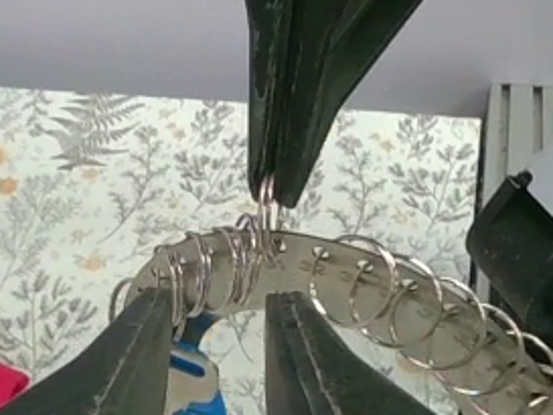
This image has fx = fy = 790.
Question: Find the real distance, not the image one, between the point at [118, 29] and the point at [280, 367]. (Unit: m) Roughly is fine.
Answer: 0.77

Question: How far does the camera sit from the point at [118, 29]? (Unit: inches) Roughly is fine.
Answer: 33

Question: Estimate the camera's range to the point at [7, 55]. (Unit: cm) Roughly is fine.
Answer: 90

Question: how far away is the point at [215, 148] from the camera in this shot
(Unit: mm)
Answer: 762

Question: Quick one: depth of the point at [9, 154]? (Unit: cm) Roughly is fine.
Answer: 78

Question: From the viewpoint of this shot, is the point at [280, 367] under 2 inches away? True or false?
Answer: False.

